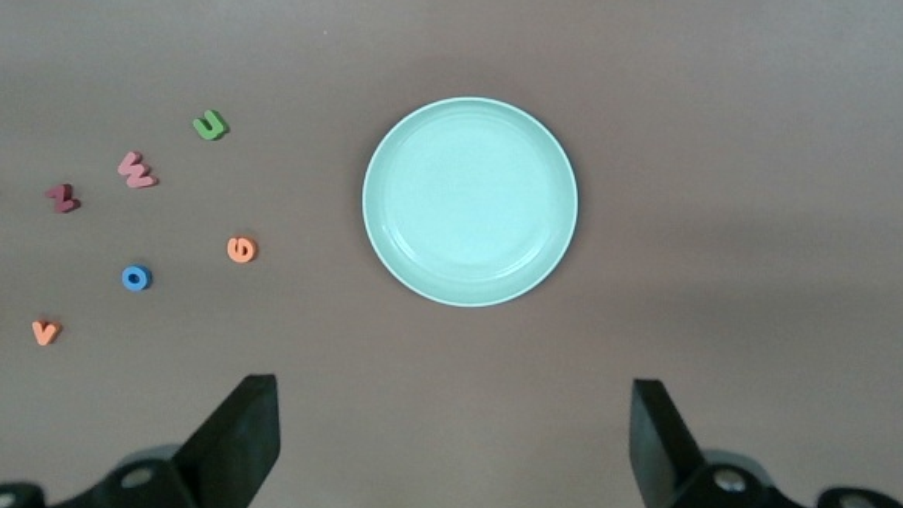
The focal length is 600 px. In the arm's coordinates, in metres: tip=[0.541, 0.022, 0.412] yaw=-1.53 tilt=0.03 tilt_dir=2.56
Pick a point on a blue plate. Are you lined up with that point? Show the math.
Blue plate: pixel (470, 199)
Going straight down, the gripper lands at: (492, 175)
Offset right in the picture ≈ -0.022 m
Offset up in the picture ≈ -0.023 m
Picture right, in the arm's axes = (cos(yaw), sin(yaw)) = (cos(-1.53), sin(-1.53)) = (0.041, -0.999)
Picture up, in the arm's axes = (-sin(yaw), cos(yaw)) = (0.999, 0.041)
Move = offset right * picture right + offset up * picture up = -0.022 * (0.041, -0.999) + (-0.023) * (0.999, 0.041) = (-0.024, 0.021) m
New position = tip + move = (0.541, 0.022) + (-0.024, 0.021) = (0.517, 0.043) m
Length of the move = sqrt((-0.024)^2 + 0.021^2) = 0.032 m
Lined up (within 0.02 m)? 0.032 >= 0.02, so no
